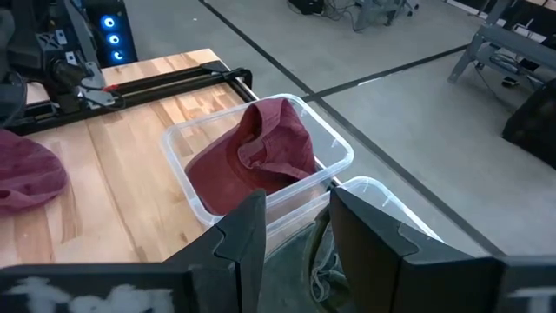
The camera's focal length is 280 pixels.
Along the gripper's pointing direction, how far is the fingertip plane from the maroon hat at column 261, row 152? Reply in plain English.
The approach-axis offset between the TCP and the maroon hat at column 261, row 152 is 0.309 meters.
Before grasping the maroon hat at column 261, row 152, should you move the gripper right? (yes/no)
no
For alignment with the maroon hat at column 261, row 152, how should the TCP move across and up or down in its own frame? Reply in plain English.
The in-plane displacement from the gripper axis to the maroon hat at column 261, row 152 amounts to 0.035 meters to the left and 0.090 meters down.
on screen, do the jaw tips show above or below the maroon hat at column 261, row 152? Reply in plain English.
In the shot, the jaw tips are below the maroon hat at column 261, row 152.
